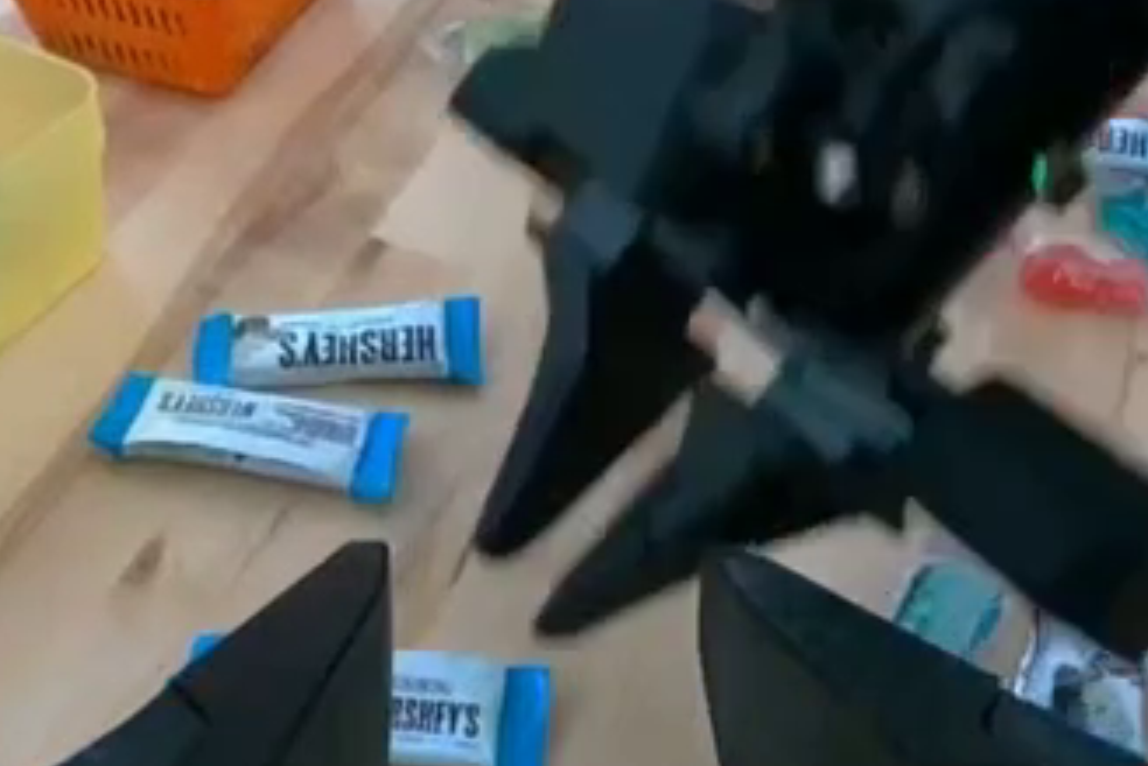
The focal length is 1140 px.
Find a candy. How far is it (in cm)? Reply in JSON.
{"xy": [379, 344], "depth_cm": 36.5}
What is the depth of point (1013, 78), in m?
0.199
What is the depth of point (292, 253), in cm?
41.0
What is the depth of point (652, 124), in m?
0.189
